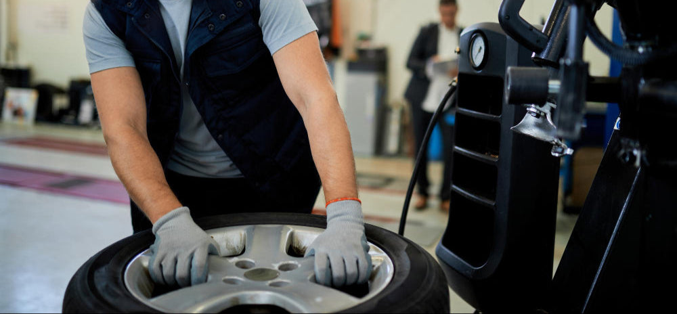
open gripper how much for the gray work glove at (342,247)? 0.1 m.
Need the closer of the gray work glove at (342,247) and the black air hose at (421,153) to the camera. The gray work glove.
